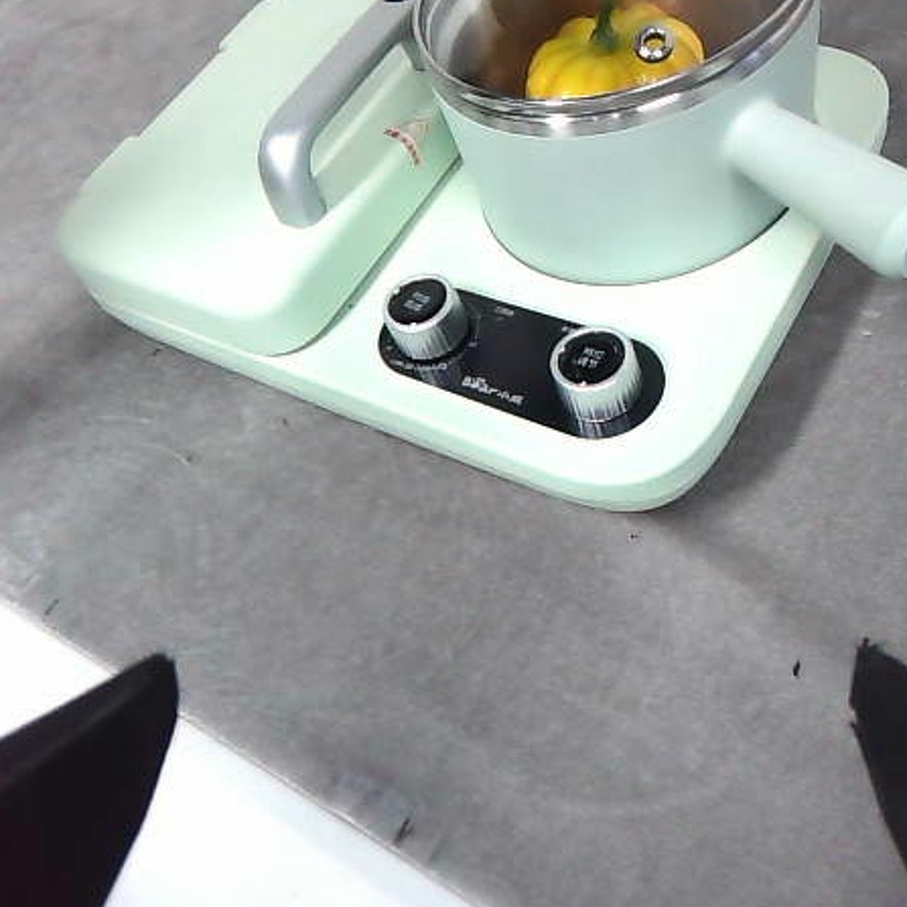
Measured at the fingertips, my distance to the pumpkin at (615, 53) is 13 inches.
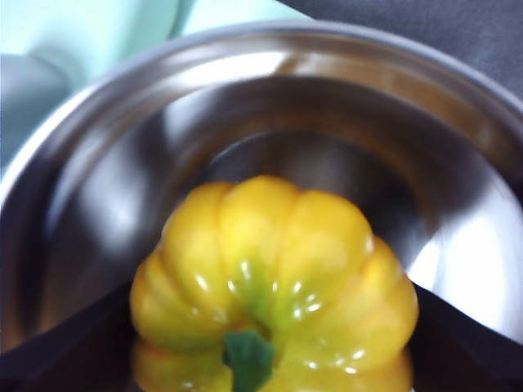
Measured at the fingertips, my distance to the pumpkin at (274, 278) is 2 inches.
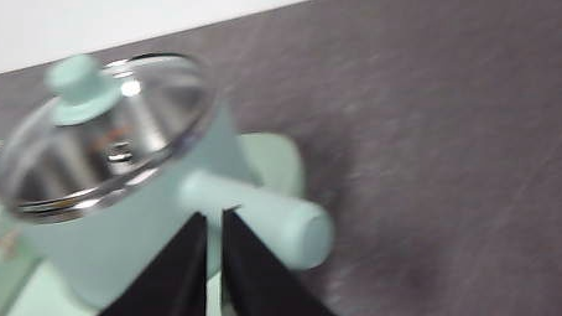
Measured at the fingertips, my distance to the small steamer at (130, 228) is 7 inches.
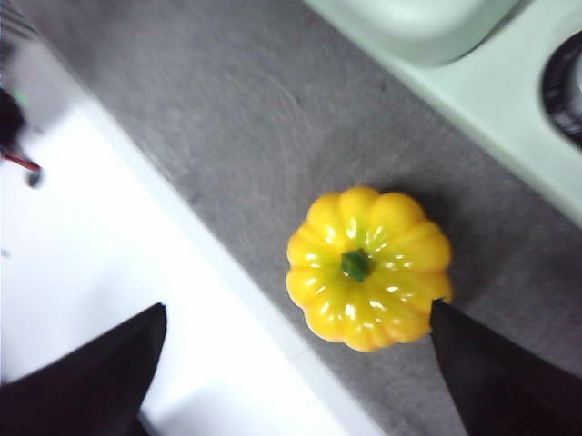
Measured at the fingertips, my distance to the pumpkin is 3 inches.
